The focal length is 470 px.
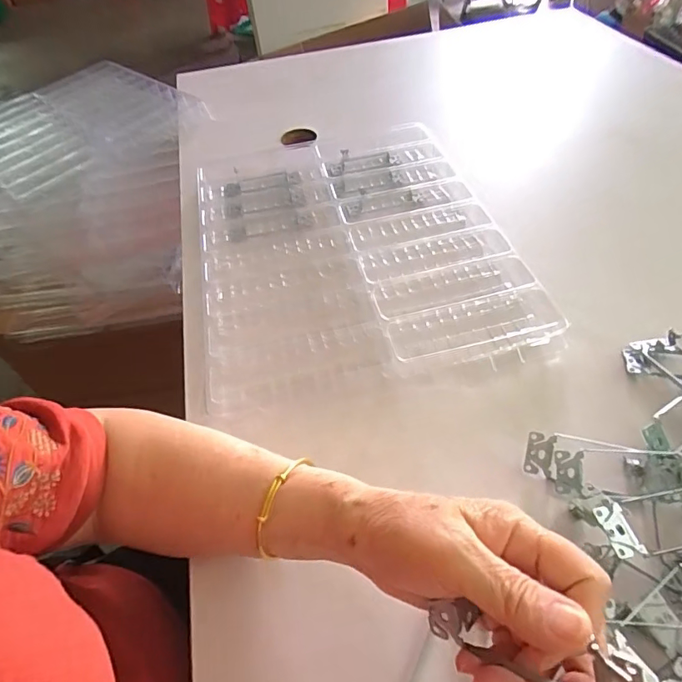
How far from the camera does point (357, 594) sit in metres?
0.335

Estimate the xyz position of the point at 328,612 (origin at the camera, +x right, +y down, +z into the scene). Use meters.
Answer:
(-0.009, 0.187, 0.331)

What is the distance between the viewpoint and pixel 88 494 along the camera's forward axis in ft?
1.039

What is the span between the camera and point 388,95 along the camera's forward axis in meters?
1.039

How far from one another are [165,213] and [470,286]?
0.504 m

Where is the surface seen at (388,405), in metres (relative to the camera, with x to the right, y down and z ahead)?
(0.044, 0.059, 0.430)

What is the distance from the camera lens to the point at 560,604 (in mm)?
209

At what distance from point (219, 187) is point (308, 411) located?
0.402 meters

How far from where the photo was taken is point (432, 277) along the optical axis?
0.516m

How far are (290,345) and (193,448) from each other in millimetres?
179

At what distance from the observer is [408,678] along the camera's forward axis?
304 mm

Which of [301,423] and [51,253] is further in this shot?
[51,253]

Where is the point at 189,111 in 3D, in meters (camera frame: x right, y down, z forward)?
(-0.263, -0.400, 0.811)

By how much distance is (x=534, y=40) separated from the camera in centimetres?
98.2

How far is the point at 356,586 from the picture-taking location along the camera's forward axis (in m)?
0.338

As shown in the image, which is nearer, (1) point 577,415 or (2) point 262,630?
(2) point 262,630

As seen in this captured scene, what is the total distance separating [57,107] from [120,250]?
0.387 m

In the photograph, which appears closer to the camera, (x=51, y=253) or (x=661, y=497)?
(x=661, y=497)

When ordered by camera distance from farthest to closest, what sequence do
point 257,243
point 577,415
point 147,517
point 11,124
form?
point 11,124, point 257,243, point 577,415, point 147,517

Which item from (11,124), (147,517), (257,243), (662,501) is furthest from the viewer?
(11,124)

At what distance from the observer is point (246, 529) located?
308 mm

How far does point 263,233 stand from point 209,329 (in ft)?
0.576

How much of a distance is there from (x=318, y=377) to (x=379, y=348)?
0.064 m
